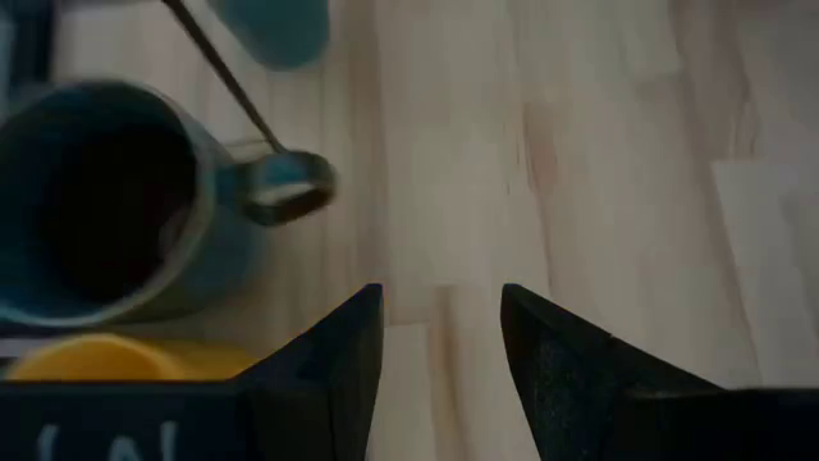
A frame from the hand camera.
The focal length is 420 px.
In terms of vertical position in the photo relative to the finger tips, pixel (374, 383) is further down.
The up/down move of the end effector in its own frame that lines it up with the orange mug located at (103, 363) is 5 cm down.
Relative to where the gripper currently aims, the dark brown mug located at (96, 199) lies 16 cm to the left and 0 cm up.
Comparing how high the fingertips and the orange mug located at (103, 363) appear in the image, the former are higher.
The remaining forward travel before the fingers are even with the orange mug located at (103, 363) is 4 cm.
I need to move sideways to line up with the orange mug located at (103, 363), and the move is 13 cm to the left.
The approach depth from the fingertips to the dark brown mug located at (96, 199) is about 9 cm.
